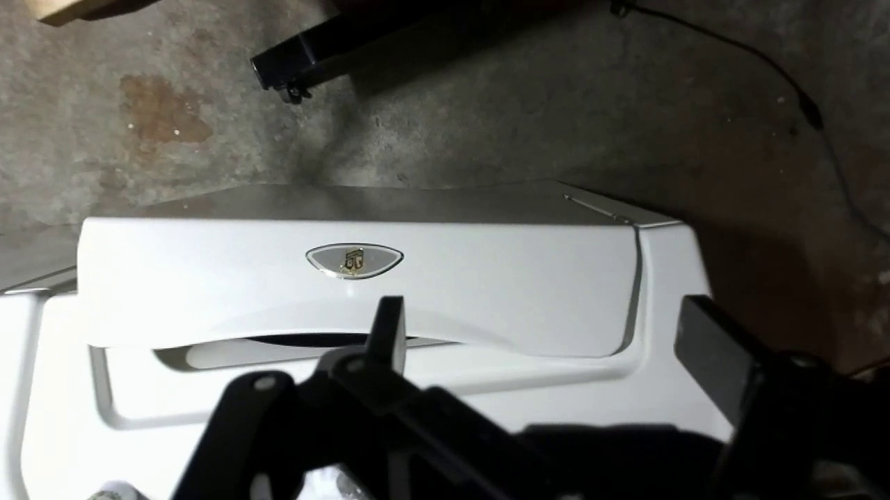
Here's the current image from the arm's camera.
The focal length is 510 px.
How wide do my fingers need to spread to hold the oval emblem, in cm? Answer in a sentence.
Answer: It measures about 3.4cm.
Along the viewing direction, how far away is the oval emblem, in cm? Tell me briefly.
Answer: Maybe 50.3cm.
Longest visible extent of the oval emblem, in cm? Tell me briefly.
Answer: 9.0cm end to end.
